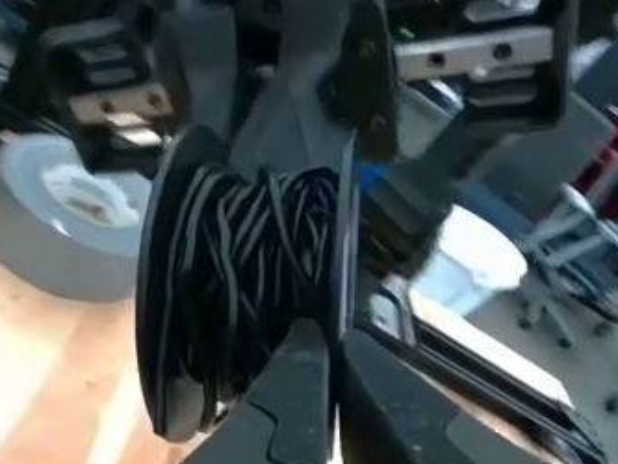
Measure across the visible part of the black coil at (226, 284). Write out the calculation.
True span ≈ 3.2 cm
Edges: (169, 280), (330, 292)
Span in pixels = sqrt((330 - 169)^2 + (292 - 280)^2) = 161 px
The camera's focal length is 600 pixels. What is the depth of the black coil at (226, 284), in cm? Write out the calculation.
Distance = focal length * true span / span in pixels = 600 * 3.2 / 161 = 11.9 cm
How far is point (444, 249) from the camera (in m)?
1.685
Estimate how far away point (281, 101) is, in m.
0.159
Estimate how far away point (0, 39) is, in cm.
228.8
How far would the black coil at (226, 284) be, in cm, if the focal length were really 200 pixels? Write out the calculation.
Distance = focal length * true span / span in pixels = 200 * 3.2 / 161 = 4.0 cm
